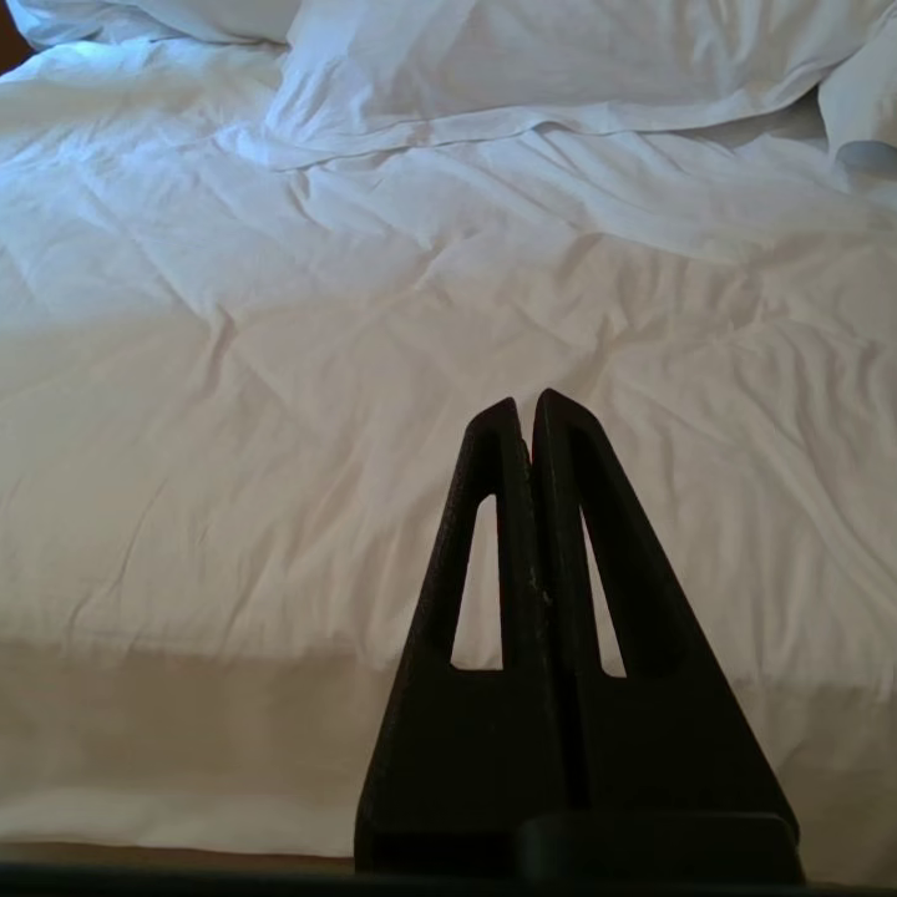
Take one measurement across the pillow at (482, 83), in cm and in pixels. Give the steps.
Physical size ≈ 62.3 cm
Endpoints: (283, 83), (816, 83)
Size in the image = 816 − 283 = 533 px
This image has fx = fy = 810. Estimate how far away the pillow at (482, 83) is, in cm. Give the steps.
Distance from the camera = focal length × physical size / size in the image = 810 × 62.3 / 533 = 94.7 cm
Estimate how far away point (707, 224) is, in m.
0.804
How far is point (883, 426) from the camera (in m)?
0.580
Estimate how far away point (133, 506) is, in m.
0.546
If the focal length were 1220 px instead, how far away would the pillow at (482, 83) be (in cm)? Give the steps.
Distance from the camera = focal length × physical size / size in the image = 1220 × 62.3 / 533 = 142.6 cm
